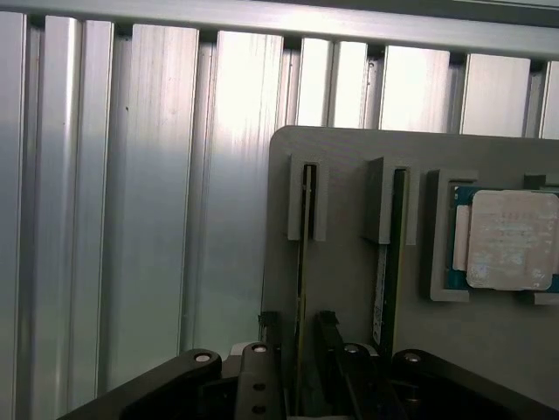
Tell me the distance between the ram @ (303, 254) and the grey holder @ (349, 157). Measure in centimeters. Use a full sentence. The grey holder @ (349, 157) lies at a distance from the ram @ (303, 254) of about 5.2 cm.
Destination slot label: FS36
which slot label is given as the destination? Slot FS36
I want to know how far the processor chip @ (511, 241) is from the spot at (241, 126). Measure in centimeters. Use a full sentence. Measured point to point, the processor chip @ (511, 241) and the spot at (241, 126) are 13.0 cm apart.
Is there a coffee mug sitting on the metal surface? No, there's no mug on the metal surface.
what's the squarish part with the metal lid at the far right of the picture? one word CPU
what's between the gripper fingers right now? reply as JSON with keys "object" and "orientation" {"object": "thin circuit board", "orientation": "edge-on to the camera"}
